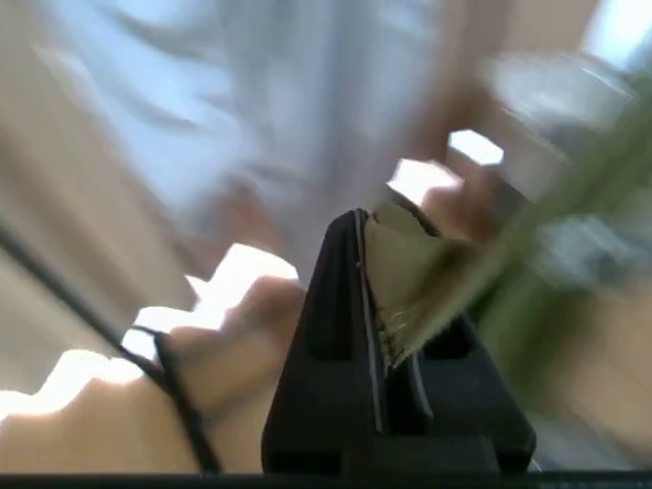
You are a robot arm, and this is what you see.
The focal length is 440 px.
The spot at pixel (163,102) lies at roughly 56.8 cm from the camera.
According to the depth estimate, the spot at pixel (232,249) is 106.0 cm from the camera.
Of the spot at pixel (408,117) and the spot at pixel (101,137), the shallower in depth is the spot at pixel (408,117).
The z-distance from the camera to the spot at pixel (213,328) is 110.5 cm.
